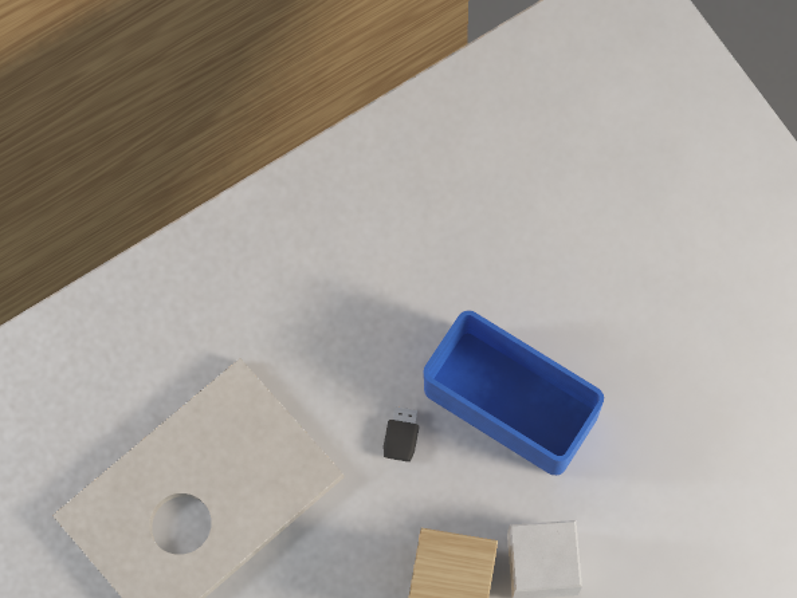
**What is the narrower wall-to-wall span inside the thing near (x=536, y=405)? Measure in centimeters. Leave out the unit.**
4.6

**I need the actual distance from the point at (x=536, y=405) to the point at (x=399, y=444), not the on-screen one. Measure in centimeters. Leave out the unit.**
8.9

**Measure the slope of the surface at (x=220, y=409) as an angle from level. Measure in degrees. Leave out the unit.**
0

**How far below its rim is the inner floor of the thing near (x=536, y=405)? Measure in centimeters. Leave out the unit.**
4.2

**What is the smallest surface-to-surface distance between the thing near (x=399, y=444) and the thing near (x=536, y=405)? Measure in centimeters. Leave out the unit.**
1.2

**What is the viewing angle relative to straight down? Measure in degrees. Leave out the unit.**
16

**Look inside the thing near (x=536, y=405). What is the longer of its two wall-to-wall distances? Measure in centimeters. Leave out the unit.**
9.7

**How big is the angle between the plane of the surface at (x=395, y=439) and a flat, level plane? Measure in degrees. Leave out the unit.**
2

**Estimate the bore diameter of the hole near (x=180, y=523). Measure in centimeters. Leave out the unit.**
3.8

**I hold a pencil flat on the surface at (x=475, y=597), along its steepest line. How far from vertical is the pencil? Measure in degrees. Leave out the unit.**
90

